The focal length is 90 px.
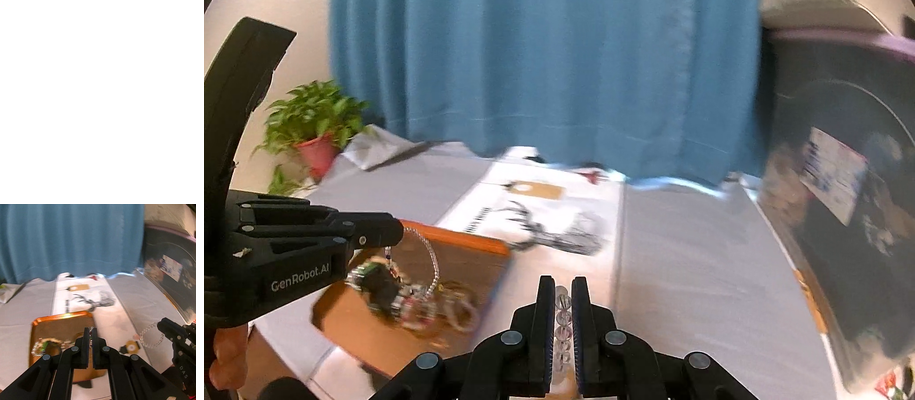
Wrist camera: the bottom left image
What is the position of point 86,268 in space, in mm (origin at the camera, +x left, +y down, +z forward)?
(70, -214, 556)

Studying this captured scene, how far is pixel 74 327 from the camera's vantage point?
0.327 meters

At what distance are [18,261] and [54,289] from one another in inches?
12.90

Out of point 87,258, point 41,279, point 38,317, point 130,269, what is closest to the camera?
point 38,317

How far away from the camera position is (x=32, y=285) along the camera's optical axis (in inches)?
21.26

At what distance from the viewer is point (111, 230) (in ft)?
1.296

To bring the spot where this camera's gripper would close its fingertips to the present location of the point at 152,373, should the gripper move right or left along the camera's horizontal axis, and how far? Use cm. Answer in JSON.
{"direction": "right", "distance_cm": 5.0}

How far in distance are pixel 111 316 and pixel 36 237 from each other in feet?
1.962

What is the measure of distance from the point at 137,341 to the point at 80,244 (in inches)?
21.13

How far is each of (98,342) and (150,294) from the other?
542 millimetres

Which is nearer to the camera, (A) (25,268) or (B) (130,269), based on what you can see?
(A) (25,268)

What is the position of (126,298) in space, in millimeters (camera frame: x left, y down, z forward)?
(-151, -18, 467)

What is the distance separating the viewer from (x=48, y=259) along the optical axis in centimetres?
46.3

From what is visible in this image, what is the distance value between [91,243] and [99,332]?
1.576ft

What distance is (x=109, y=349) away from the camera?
2.84 inches

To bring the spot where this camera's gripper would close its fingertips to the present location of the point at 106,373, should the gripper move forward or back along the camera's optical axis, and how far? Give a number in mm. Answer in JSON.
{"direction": "forward", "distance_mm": 80}

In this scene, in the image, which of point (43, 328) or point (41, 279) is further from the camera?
point (41, 279)

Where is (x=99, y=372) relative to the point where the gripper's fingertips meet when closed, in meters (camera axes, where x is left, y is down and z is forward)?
(-0.019, 0.161, 0.082)

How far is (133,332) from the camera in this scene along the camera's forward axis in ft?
1.059

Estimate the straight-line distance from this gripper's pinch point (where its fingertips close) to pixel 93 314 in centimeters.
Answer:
25.2

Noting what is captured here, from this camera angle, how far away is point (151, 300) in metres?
0.470

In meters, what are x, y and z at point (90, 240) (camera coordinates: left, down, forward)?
(0.035, -0.358, 0.455)

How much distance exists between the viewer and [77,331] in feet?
1.038

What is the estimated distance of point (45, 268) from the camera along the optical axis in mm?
485

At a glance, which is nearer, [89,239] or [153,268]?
[89,239]

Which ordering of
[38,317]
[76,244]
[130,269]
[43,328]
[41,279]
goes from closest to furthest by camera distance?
1. [43,328]
2. [38,317]
3. [76,244]
4. [41,279]
5. [130,269]

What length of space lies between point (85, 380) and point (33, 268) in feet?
2.257
